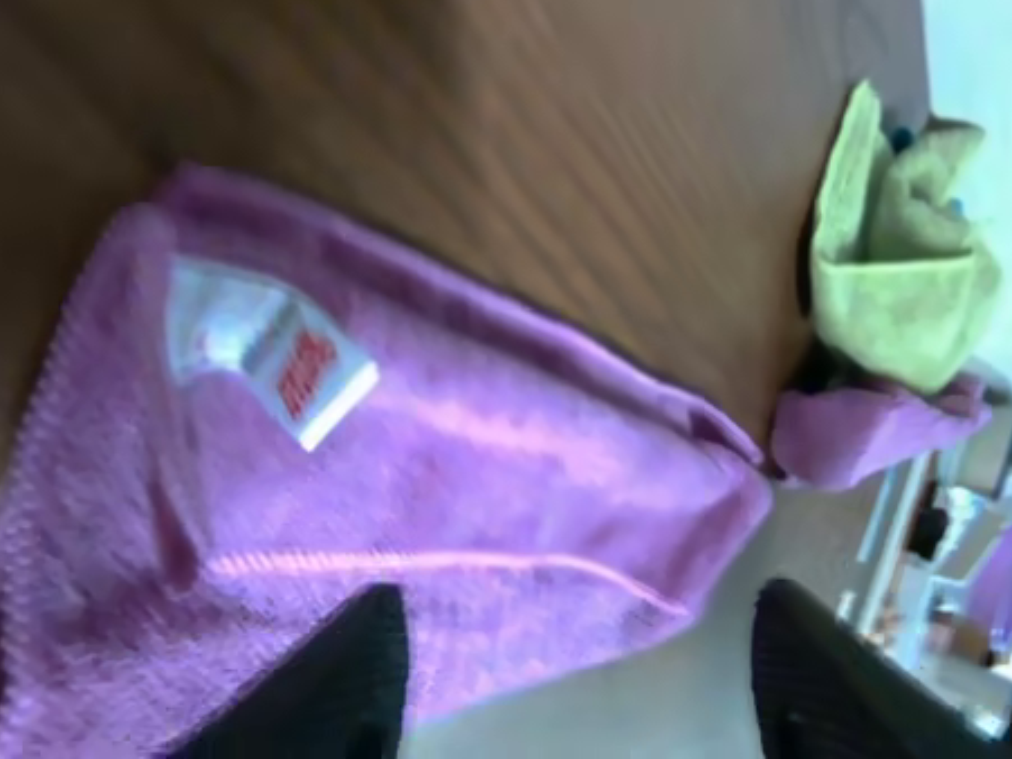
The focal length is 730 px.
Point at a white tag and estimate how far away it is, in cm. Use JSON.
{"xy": [250, 328], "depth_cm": 13.1}
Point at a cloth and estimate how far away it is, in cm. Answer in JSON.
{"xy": [903, 263], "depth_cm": 41.3}
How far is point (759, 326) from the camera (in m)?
0.389
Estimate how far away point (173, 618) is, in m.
0.141
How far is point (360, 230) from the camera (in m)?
0.158
